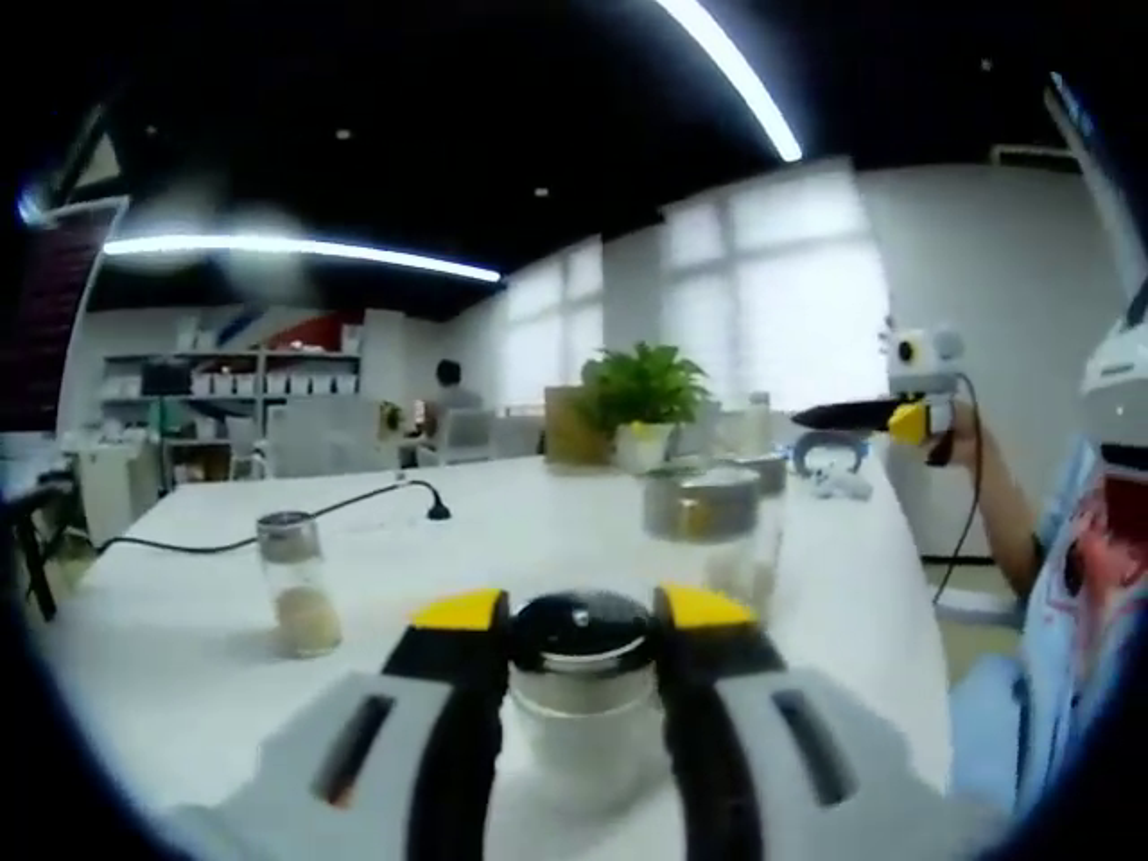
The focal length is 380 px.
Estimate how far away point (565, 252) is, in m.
3.69
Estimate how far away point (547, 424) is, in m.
1.22
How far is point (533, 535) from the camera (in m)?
0.47
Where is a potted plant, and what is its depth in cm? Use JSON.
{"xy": [639, 393], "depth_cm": 101.9}
